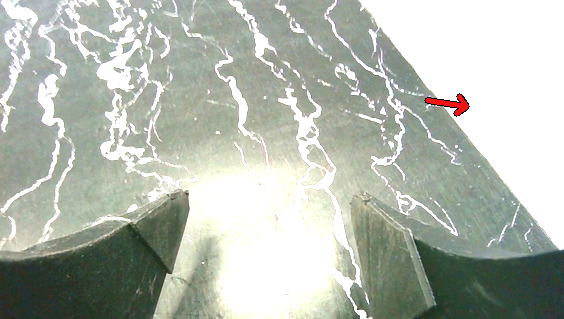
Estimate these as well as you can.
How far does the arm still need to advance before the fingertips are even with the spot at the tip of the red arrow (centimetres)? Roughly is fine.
Close to 9 cm.

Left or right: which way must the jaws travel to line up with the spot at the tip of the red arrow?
Easy: right.

